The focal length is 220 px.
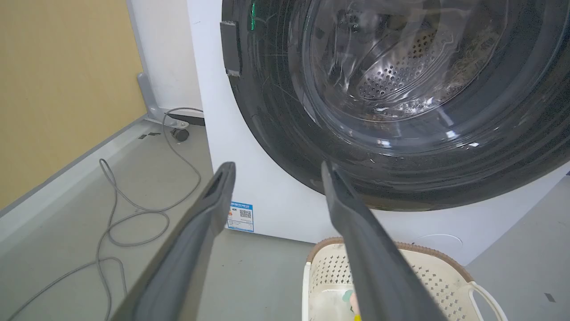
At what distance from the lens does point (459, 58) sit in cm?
30.1

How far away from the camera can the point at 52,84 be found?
1.925 ft

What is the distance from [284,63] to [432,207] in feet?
1.076

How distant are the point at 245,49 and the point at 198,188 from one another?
565mm

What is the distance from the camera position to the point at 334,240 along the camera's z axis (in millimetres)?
407

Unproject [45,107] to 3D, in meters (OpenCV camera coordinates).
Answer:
(-0.666, -0.135, 0.579)

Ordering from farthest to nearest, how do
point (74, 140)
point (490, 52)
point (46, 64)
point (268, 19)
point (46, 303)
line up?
point (74, 140) > point (46, 64) > point (46, 303) > point (490, 52) > point (268, 19)

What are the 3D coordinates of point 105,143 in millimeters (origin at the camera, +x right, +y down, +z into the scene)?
(-646, -44, 781)

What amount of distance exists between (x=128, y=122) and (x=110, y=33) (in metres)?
0.324

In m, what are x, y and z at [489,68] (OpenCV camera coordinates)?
(0.300, -0.126, 0.300)

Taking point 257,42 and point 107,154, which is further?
point 107,154

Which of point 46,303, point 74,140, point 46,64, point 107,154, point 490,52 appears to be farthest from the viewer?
point 107,154

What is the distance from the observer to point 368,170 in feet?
1.148

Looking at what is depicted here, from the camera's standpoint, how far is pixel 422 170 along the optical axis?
0.337 m

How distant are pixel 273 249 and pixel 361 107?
1.327 ft

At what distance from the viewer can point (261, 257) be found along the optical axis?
0.539 metres

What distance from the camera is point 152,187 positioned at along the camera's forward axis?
71.6cm

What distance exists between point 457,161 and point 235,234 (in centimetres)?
51.4

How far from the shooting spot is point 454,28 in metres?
0.280

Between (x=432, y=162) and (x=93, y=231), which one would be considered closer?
(x=432, y=162)

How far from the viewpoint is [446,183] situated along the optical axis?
331 mm

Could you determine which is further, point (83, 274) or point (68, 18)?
point (68, 18)

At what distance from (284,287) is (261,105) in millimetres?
410
